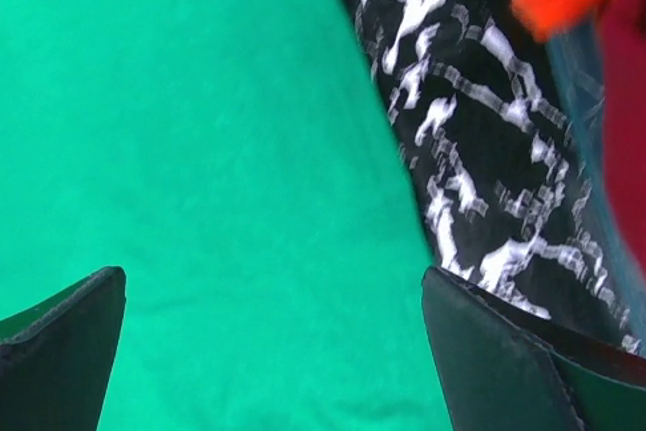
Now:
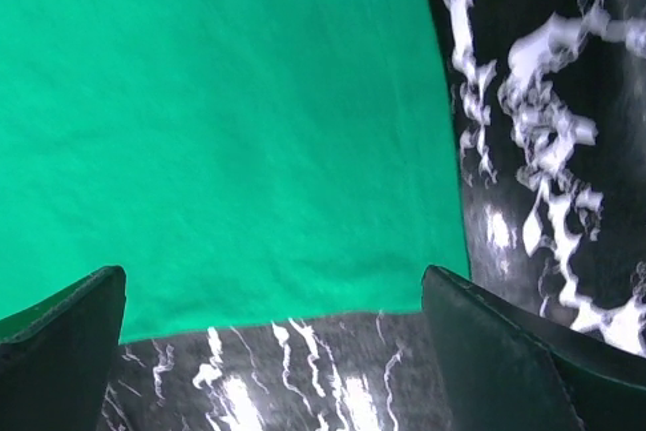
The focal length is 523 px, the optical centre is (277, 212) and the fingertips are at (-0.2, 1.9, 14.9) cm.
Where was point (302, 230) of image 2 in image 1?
[338, 380]
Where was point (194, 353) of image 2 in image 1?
out of view
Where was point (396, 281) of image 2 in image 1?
[413, 422]
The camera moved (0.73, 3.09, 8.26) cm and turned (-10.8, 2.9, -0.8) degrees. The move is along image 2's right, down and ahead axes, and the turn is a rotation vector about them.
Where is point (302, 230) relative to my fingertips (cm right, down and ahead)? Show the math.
Match in image 1: (338, 380)
Lens distortion: small
With the camera's turn undone = (338, 380) rotated by (10.8, -2.9, 0.8) degrees = (308, 276)
Shift in y = 276 - 230 = 46 px
Pixels from centre = 276 - 212 = 64 px
Depth = (focal length * move down - pixels from centre * move ahead) / shift = (523 * 3.09 - 64 * 8.26) / 46 = (1616.07 - 528.64) / 46 = 1087.43 / 46 = 23.6 cm
Right of the camera = (x - centre x) * depth / focal length = (302 - 277) * 23.6 / 523 = 1.1 cm
Down from the camera = (y - centre y) * depth / focal length = (230 - 212) * 23.6 / 523 = 0.8 cm
Offset = (right, down, depth) - fingertips = (1.1, 0.8, 23.6) - (-0.2, 1.9, 14.9) = (1.3, -1.1, 8.7) cm
If I closed now, would that point be between the fingertips? no
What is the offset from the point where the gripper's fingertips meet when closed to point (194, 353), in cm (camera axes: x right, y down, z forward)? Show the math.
Match in image 1: out of view, so can't triangulate
Depth by eye ≈ 28.7 cm
Right of the camera = (x - centre x) * depth / focal length = (194 - 277) * 28.7 / 523 = -4.6 cm
Down from the camera = (y - centre y) * depth / focal length = (353 - 212) * 28.7 / 523 = 7.7 cm
Offset = (right, down, depth) - fingertips = (-4.6, 7.7, 28.7) - (-0.2, 1.9, 14.9) = (-4.4, 5.8, 13.8) cm
If I closed now, would that point be between the fingertips? no
